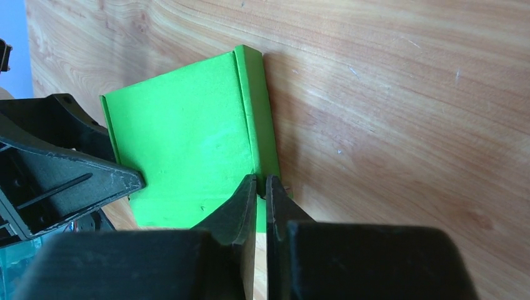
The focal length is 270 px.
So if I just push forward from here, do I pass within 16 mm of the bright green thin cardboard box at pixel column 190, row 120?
No.
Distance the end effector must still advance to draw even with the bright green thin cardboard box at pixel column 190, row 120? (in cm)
3.5 cm.
